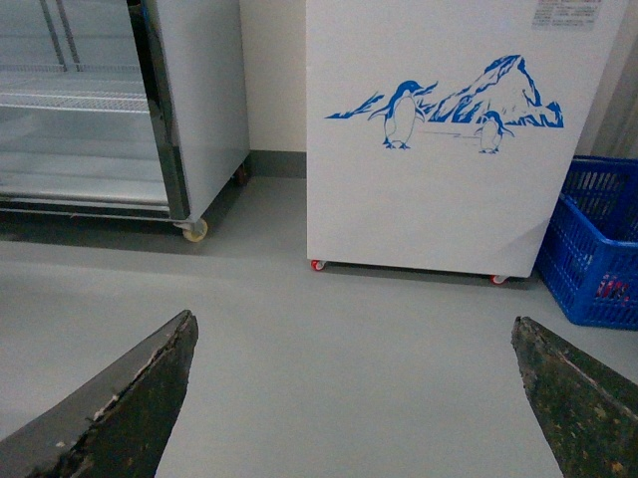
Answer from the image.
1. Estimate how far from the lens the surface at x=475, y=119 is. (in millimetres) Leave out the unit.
716
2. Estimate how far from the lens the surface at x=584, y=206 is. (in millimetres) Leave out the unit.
1005
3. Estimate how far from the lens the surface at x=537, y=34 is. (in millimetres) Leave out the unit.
635
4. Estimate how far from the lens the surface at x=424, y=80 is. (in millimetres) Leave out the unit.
696
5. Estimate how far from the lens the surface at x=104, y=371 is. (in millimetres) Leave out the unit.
76
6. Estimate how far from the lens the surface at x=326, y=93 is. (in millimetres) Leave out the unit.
741
